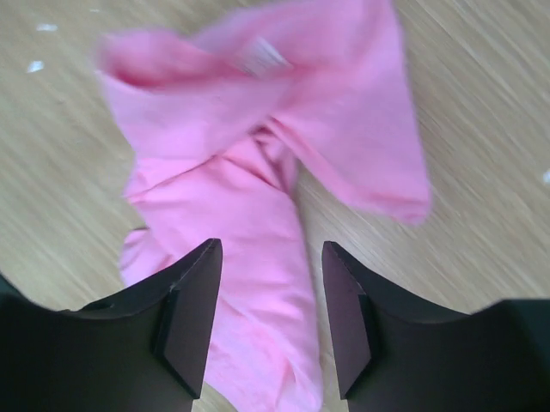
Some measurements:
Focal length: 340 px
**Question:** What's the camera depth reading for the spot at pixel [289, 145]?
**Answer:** 312 mm.

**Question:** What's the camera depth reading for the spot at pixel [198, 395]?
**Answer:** 111 mm.

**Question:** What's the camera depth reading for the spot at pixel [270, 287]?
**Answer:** 313 mm.

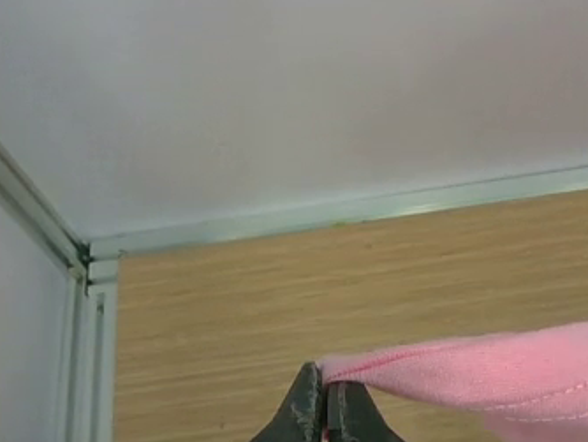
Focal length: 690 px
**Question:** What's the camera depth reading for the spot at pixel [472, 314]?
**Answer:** 673 mm.

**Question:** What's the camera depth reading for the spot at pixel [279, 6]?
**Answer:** 562 mm.

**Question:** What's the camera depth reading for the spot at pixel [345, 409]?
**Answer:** 112 mm.

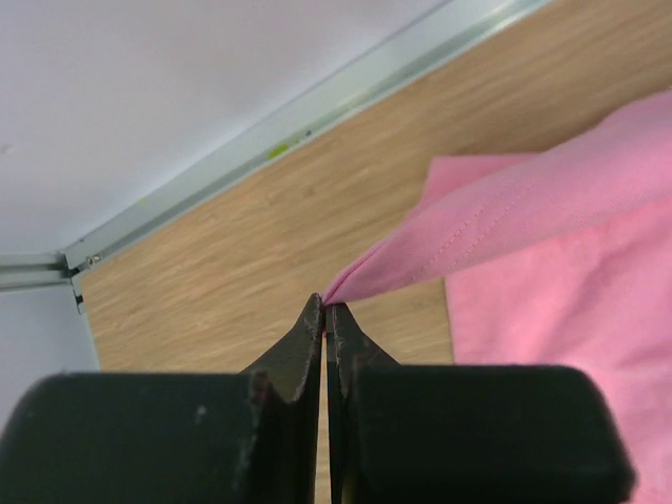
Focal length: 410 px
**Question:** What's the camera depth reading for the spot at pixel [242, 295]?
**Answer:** 301 mm.

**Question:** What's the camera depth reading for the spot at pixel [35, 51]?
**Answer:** 182 mm.

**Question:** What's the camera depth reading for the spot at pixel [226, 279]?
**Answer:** 308 mm.

